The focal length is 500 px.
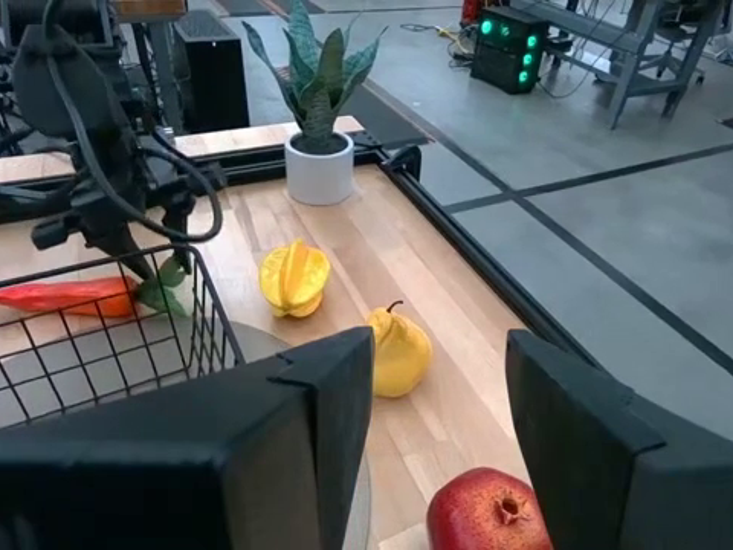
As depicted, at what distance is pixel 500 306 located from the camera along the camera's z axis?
1.803ft

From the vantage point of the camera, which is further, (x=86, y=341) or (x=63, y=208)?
(x=63, y=208)

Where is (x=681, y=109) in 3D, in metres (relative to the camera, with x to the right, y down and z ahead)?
(2.515, -1.322, 3.736)

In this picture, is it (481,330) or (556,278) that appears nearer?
(481,330)

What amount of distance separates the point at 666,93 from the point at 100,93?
14.891ft

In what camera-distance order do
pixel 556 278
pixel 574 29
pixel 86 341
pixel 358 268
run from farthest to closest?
pixel 574 29 → pixel 556 278 → pixel 358 268 → pixel 86 341

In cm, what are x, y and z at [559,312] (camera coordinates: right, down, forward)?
(75.0, 14.4, 186.0)

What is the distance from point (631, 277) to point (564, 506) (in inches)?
89.50

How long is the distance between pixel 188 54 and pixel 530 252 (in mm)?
1767

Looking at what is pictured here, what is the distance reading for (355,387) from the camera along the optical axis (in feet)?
0.283

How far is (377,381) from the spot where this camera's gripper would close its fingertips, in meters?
0.329

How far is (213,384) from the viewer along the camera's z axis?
0.064 m

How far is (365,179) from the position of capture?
762 millimetres

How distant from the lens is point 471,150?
2.939m

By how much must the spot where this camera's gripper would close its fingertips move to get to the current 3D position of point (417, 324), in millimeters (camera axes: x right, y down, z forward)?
(40, 35, 415)

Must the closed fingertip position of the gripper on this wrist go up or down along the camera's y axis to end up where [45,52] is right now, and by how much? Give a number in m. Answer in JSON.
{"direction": "up", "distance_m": 0.174}

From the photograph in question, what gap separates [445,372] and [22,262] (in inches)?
19.62

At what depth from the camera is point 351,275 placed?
1.908 feet

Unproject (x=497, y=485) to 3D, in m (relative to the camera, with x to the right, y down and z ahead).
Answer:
(0.083, 0.133, 0.305)

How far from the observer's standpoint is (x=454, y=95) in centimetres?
367.1

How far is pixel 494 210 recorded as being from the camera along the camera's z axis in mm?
2410

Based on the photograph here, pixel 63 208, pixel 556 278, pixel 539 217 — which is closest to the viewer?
pixel 63 208

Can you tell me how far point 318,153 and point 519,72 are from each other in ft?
11.319

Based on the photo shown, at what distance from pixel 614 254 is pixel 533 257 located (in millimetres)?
402

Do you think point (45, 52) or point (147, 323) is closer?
point (45, 52)

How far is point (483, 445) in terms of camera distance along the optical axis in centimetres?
41.5

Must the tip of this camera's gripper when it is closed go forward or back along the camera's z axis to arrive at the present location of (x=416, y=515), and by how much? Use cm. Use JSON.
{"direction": "forward", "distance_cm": 25.8}
